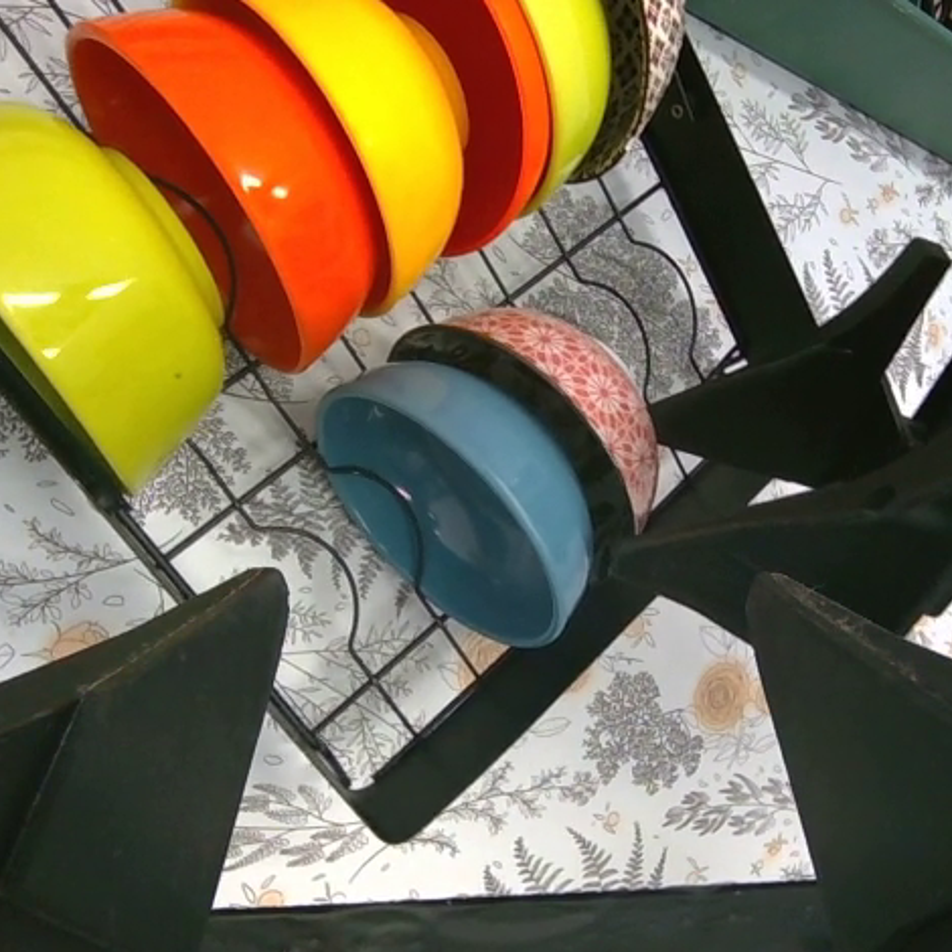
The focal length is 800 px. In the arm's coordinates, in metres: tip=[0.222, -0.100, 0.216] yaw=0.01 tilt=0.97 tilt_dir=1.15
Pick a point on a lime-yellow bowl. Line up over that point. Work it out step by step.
Lime-yellow bowl: pixel (90, 278)
Going straight down, the gripper lands at: (267, 523)
Gap right in the picture ~ -0.066 m
Gap up in the picture ~ 0.067 m
Picture right, in the arm's axes = (cos(yaw), sin(yaw)) = (cos(0.01), sin(0.01)) = (1.000, 0.010)
Picture up, in the arm's axes = (-sin(yaw), cos(yaw)) = (-0.010, 1.000)
Move = gap right * picture right + gap up * picture up = -0.066 * (1.000, 0.010) + 0.067 * (-0.010, 1.000) = (-0.067, 0.066) m
New position = tip + move = (0.222, -0.100) + (-0.067, 0.066) = (0.155, -0.034) m
Length of the move = sqrt((-0.067)**2 + 0.066**2) = 0.094 m
Lined up to begin with (within 0.02 m)? 0.094 >= 0.02, so no
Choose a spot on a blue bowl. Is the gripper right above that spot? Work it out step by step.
Blue bowl: pixel (487, 481)
Going straight down, the gripper lands at: (267, 523)
Gap right in the picture ~ 0.037 m
Gap up in the picture ~ 0.019 m
Picture right, in the arm's axes = (cos(yaw), sin(yaw)) = (cos(0.01), sin(0.01)) = (1.000, 0.010)
Picture up, in the arm's axes = (-sin(yaw), cos(yaw)) = (-0.010, 1.000)
Move = gap right * picture right + gap up * picture up = 0.037 * (1.000, 0.010) + 0.019 * (-0.010, 1.000) = (0.037, 0.019) m
New position = tip + move = (0.222, -0.100) + (0.037, 0.019) = (0.259, -0.081) m
Length of the move = sqrt(0.037**2 + 0.019**2) = 0.042 m
Lined up (within 0.02 m)? 0.042 >= 0.02, so no
